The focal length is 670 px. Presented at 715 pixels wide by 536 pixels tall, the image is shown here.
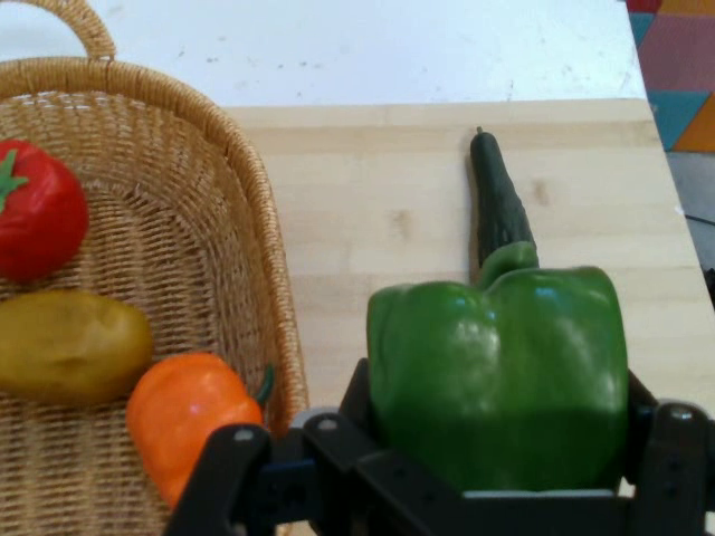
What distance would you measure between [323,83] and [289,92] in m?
0.03

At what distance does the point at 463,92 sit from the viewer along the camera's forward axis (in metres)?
0.51

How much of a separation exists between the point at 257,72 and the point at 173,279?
0.633 feet

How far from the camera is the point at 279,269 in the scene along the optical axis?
34.3 cm

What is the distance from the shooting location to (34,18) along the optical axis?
0.54 m

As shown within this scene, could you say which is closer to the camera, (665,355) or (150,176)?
(665,355)

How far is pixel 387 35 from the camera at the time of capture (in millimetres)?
540

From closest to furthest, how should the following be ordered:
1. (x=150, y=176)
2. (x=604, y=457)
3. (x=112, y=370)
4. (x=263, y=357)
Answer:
1. (x=604, y=457)
2. (x=112, y=370)
3. (x=263, y=357)
4. (x=150, y=176)

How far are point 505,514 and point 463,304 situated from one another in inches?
2.11

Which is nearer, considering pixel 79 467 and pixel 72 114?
pixel 79 467

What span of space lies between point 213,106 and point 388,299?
0.27 meters

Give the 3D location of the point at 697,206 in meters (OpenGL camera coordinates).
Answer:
(0.589, 0.108, -1.181)

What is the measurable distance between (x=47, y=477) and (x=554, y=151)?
0.38m

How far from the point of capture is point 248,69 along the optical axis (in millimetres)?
521

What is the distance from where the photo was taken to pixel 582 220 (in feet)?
1.48

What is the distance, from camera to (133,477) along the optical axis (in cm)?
36.2

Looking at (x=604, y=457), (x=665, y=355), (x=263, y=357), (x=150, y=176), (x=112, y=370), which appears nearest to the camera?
(x=604, y=457)

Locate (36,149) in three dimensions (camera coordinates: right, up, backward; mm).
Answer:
(-181, 67, -384)

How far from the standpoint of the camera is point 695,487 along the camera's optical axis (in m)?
0.10

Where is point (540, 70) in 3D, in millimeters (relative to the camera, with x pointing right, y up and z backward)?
(141, 152, -524)

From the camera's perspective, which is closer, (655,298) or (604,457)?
(604,457)

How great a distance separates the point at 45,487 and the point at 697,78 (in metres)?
1.05

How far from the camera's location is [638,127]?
49.3 cm
